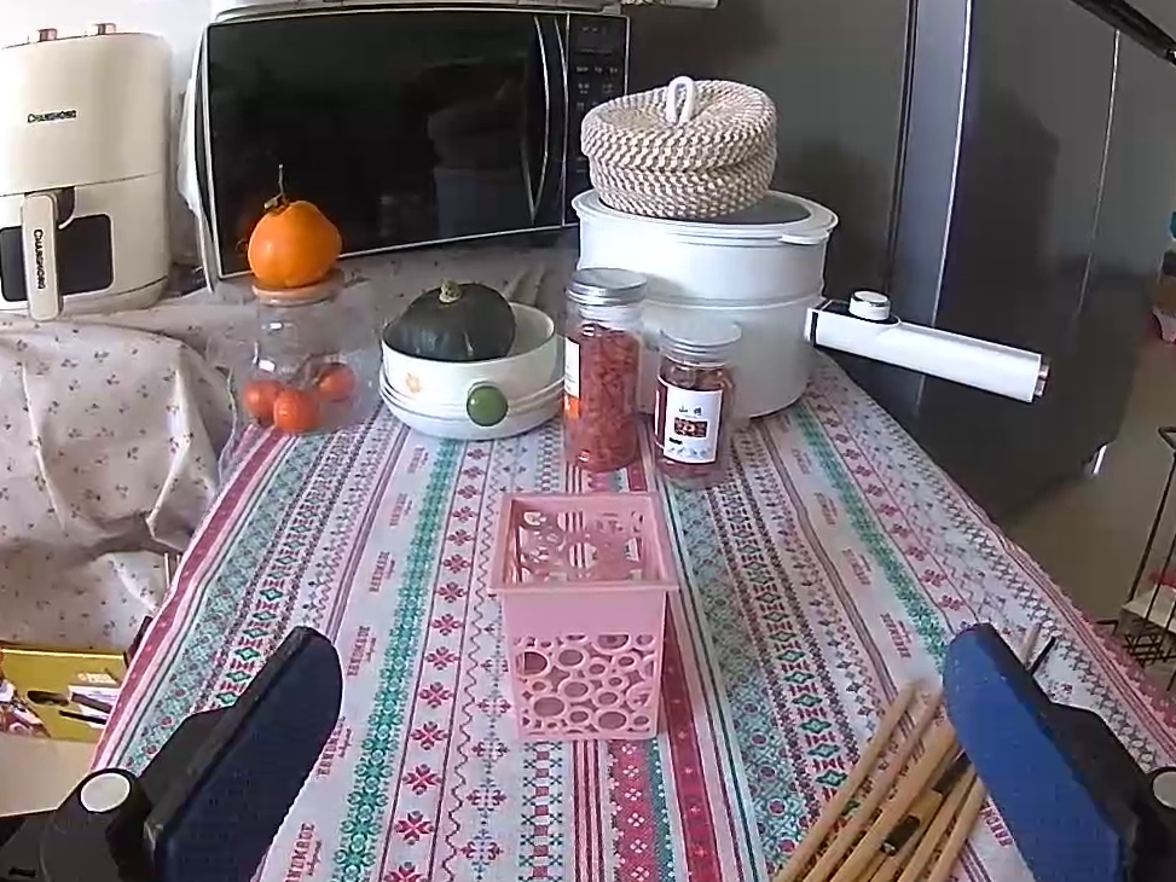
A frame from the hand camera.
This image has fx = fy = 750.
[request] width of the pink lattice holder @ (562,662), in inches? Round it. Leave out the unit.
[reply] 3
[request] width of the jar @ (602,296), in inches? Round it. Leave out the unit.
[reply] 2
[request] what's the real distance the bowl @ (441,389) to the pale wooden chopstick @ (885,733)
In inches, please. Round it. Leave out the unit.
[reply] 16
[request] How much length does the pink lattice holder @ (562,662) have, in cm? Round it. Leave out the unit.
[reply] 12
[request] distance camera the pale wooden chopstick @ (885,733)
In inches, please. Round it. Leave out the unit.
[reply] 13
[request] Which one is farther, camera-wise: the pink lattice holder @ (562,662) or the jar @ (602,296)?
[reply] jar
